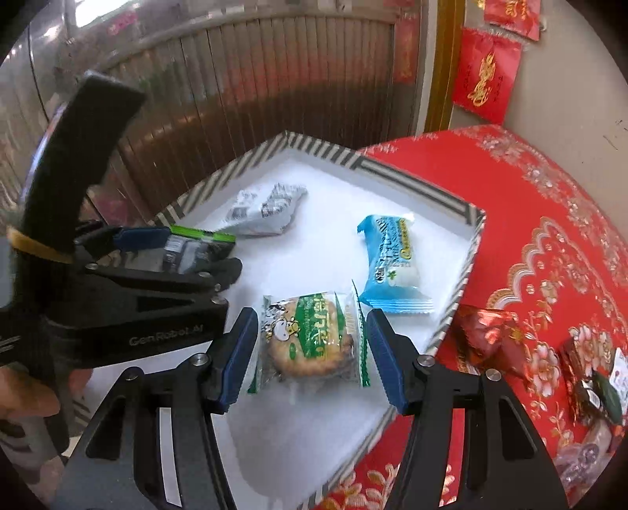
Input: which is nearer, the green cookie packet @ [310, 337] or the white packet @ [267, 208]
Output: the green cookie packet
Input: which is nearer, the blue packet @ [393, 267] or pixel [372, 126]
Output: the blue packet @ [393, 267]
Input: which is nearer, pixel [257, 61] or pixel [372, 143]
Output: pixel [257, 61]
